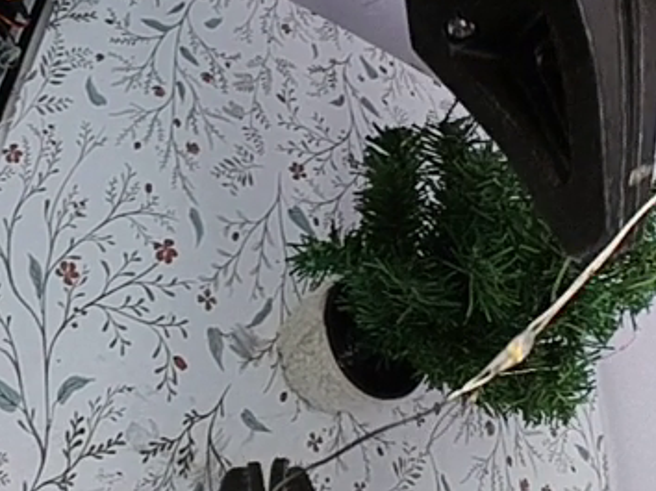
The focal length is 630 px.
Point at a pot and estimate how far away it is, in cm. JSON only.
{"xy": [332, 375], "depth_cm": 40.2}
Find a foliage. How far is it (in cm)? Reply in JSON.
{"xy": [447, 265], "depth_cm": 29.2}
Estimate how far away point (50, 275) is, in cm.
39.1
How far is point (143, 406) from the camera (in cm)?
38.1
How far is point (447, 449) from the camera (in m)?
0.50
